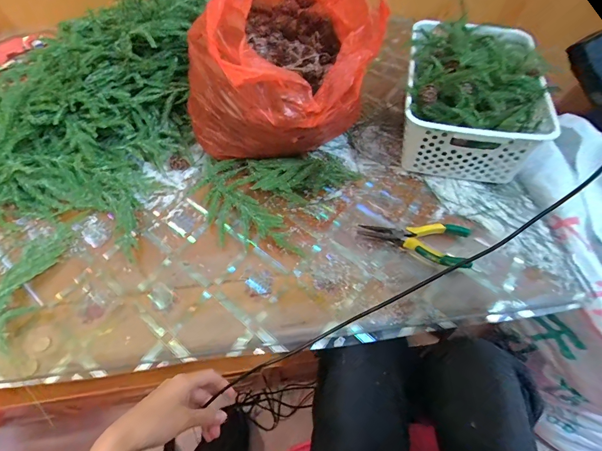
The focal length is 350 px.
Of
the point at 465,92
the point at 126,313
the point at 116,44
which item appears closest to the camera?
the point at 126,313

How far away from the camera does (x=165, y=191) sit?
577 mm

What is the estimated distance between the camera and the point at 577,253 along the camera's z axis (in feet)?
1.69

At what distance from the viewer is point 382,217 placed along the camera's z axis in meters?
0.55

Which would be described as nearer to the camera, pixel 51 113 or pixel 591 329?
pixel 591 329

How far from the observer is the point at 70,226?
541mm

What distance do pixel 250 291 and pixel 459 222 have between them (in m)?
0.33

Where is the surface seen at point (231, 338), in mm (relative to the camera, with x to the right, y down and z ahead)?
(-91, 147, 452)

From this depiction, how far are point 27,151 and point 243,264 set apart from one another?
0.42 m

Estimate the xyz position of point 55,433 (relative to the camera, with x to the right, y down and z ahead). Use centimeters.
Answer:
(-62.1, 52.8, 87.6)

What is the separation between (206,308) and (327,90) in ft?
1.09

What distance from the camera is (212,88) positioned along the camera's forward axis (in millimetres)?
494

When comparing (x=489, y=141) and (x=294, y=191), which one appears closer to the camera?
(x=489, y=141)

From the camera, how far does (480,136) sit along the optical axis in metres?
0.48

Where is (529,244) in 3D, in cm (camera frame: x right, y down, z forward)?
(33.1, 2.8, 50.7)

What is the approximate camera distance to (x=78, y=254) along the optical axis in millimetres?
515

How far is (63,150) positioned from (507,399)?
772 mm

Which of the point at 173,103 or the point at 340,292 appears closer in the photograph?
the point at 340,292

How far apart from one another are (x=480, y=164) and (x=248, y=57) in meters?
0.38

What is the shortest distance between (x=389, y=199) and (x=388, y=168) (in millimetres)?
64

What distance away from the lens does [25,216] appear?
556 millimetres

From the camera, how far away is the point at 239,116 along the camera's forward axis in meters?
0.49

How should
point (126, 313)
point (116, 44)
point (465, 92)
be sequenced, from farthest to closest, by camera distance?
point (116, 44) → point (465, 92) → point (126, 313)
